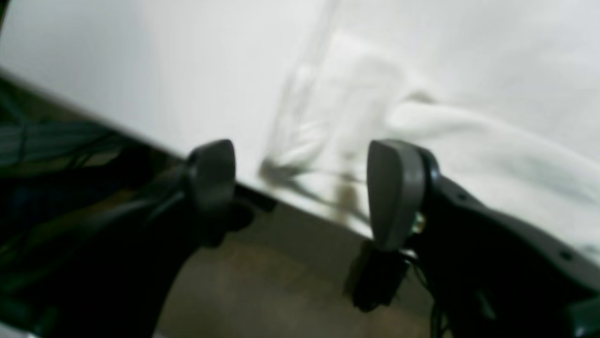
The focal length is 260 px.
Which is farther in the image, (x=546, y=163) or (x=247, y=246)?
(x=247, y=246)

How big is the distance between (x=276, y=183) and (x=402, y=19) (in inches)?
4.47

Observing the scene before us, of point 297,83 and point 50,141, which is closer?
point 297,83

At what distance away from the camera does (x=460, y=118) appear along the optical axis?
13.6 cm

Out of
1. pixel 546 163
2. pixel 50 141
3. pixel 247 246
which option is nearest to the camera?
pixel 546 163

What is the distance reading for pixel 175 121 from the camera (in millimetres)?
166

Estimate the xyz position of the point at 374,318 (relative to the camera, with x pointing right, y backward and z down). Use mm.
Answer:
(308, -1054, 616)

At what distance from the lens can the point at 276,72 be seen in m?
0.151

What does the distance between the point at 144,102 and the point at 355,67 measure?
5.25 inches

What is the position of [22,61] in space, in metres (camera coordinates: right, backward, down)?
(-0.195, -0.181, -0.075)

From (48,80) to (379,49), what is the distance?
220 mm

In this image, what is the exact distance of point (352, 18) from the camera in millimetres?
140

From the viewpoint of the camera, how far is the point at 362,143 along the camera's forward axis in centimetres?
14.7

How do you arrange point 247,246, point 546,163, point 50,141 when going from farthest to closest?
point 247,246 > point 50,141 > point 546,163

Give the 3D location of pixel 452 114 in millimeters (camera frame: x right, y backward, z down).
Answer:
(81, -137, -29)

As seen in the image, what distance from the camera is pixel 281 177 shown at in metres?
0.159

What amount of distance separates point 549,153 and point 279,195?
14.7 cm

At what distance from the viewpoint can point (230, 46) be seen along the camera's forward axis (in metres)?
0.154

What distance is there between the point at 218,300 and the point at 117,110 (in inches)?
47.36

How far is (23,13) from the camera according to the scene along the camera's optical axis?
0.580ft

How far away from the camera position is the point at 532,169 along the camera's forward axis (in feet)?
0.437

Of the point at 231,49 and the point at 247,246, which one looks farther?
the point at 247,246

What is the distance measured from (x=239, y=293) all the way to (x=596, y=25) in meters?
1.265
